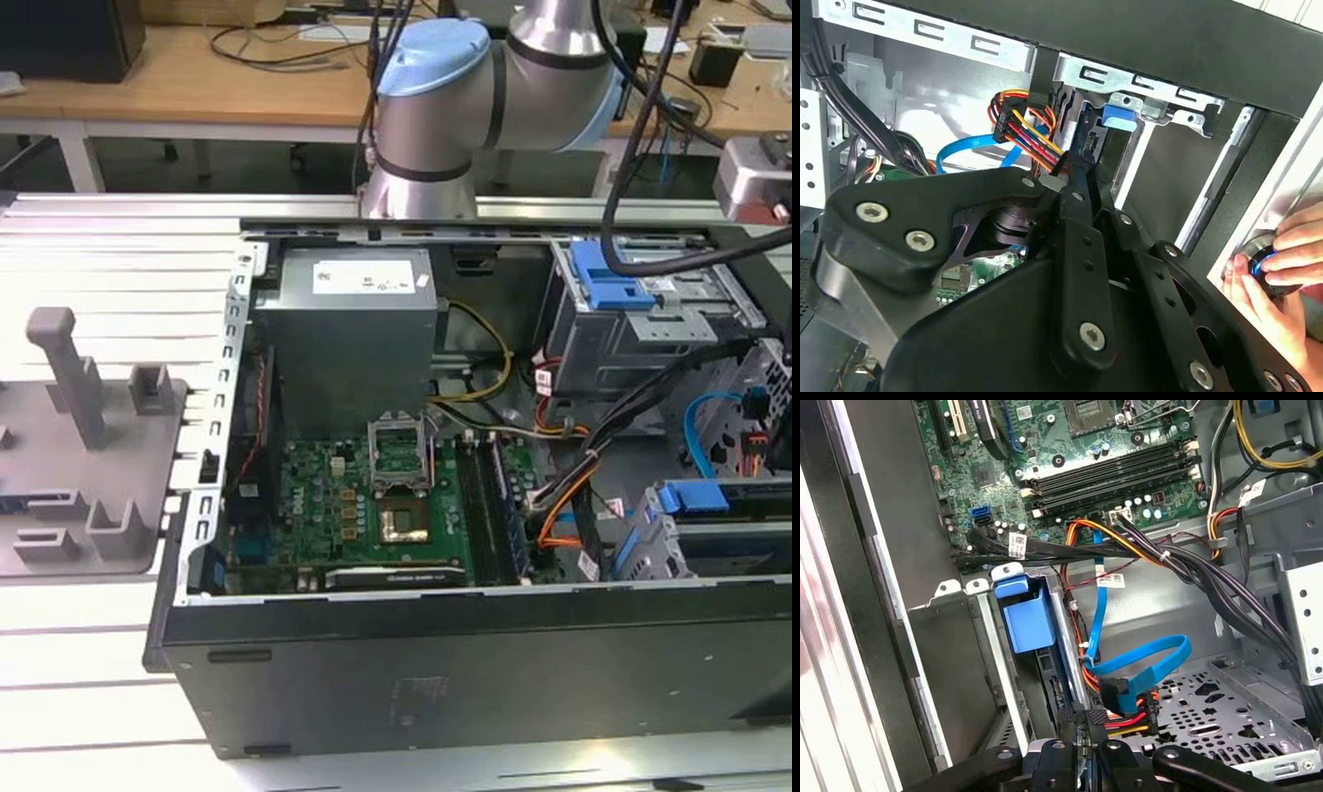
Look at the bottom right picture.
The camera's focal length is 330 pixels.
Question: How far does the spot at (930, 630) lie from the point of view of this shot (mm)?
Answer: About 232 millimetres.

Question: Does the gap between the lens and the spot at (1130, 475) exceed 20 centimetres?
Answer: Yes.

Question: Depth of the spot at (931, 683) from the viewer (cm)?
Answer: About 21.2 centimetres.

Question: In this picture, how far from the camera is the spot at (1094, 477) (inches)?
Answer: About 11.6 inches.

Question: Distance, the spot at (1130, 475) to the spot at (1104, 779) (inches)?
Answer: About 10.3 inches.

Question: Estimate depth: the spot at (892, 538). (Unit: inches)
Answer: About 7.0 inches.

